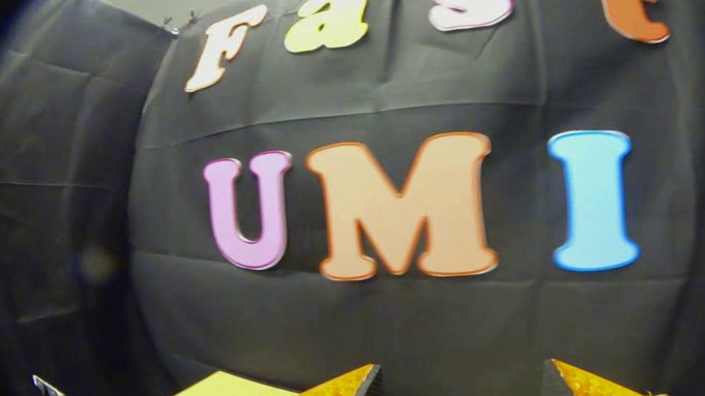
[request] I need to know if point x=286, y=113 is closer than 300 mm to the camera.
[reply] Nope
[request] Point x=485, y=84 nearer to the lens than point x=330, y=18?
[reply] Yep
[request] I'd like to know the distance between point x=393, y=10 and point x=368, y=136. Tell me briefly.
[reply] About 379 mm.
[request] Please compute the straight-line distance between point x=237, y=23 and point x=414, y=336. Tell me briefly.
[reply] Around 1088 mm, point to point.
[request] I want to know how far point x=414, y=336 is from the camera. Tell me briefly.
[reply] 617 mm or so.
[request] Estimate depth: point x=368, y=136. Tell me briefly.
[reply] About 689 mm from the camera.
